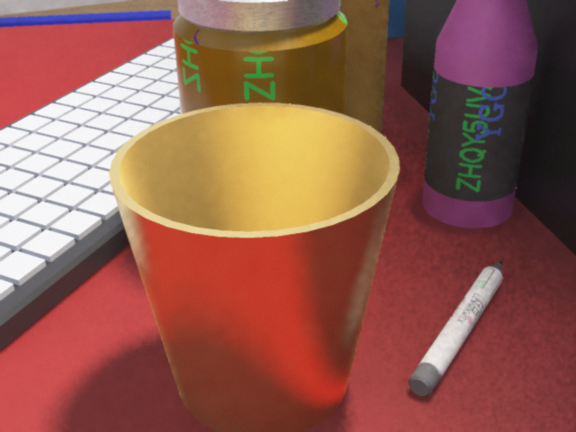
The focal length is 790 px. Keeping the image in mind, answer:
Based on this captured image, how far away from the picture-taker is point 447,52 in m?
0.350

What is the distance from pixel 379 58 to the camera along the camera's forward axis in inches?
15.71

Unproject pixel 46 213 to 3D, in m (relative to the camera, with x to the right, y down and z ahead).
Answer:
(-0.113, -0.001, 0.368)

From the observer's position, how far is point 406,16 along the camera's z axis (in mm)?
515

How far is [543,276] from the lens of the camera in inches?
13.76

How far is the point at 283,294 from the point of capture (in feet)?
0.745

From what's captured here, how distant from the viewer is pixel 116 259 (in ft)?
1.198

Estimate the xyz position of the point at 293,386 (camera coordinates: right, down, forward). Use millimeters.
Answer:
(2, 55, 255)

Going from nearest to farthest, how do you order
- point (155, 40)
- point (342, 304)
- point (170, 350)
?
point (342, 304) < point (170, 350) < point (155, 40)

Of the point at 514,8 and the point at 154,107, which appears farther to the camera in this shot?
the point at 154,107

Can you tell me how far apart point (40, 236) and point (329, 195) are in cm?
14.1

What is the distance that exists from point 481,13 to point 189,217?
0.508 feet

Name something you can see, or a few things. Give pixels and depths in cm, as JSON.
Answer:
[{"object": "pen", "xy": [455, 331], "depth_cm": 30.4}]

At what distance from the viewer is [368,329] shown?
0.320 metres

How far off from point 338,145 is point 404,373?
9.0 centimetres

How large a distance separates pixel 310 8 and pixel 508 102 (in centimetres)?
10.6

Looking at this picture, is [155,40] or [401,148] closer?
[401,148]

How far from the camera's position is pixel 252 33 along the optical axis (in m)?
0.302
